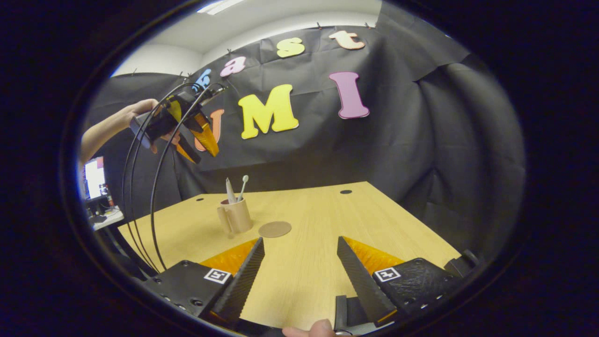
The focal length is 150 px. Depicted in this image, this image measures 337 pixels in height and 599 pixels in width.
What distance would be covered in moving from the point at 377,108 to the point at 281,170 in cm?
62.3

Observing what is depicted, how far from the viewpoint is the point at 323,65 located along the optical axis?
651mm

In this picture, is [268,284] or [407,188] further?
[407,188]

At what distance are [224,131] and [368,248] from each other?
99.0 centimetres

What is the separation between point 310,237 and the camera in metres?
0.312

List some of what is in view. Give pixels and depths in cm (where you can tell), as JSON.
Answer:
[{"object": "cup", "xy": [237, 216], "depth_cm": 35.0}, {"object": "lit monitor", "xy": [95, 177]}, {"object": "coaster", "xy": [274, 229], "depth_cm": 36.9}]

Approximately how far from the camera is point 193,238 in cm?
31.5

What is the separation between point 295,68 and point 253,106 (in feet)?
1.236

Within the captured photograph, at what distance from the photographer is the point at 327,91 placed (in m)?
0.657

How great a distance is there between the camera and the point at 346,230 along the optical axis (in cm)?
31.5

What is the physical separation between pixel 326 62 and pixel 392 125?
56.4 cm

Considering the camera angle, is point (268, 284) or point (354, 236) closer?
point (268, 284)

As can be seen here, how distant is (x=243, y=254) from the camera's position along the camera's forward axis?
106 mm

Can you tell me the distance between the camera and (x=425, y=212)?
1.965 ft

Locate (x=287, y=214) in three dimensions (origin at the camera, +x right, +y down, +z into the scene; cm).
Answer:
(-4.5, 14.9, 46.6)

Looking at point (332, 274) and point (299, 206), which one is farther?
point (299, 206)

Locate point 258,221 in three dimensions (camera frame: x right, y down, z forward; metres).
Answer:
(-0.134, 0.169, 0.433)

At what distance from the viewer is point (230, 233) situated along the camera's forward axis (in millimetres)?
339
